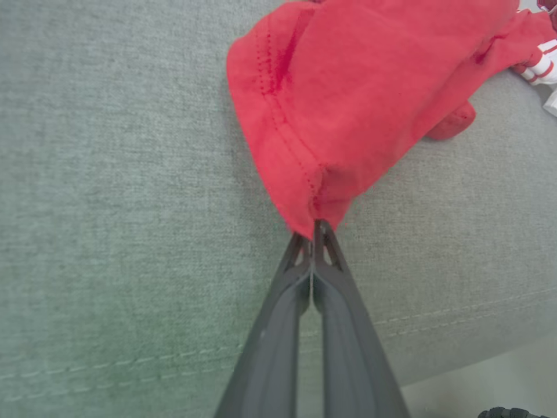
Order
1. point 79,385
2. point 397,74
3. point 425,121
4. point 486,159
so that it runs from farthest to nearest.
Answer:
point 486,159
point 425,121
point 397,74
point 79,385

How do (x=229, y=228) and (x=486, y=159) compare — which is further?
(x=486, y=159)

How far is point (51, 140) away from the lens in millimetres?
99

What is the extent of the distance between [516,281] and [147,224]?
18.9cm

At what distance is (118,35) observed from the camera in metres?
0.12

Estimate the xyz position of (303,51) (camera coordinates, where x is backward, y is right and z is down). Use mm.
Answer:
(-117, 10, -65)

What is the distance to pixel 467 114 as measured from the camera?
14.4 centimetres

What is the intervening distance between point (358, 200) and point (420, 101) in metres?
0.05

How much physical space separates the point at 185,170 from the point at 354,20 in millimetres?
92

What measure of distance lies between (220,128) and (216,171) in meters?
0.02

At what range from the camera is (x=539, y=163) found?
7.02 inches

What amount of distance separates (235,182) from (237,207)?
10 mm

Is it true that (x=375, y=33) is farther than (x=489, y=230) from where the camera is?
No

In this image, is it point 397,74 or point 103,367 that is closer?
point 103,367

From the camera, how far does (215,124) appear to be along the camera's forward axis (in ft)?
0.38

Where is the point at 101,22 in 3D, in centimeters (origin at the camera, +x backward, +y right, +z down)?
(-12.1, -7.3, -7.6)

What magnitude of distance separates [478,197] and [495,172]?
0.095 ft

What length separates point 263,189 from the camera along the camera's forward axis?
0.376ft

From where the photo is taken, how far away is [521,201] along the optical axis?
157mm

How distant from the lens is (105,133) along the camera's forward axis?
0.10 metres

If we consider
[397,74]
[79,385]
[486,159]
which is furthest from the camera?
[486,159]

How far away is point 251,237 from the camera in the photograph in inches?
4.28

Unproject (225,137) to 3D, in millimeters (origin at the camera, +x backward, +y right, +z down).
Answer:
(-116, -21, -29)
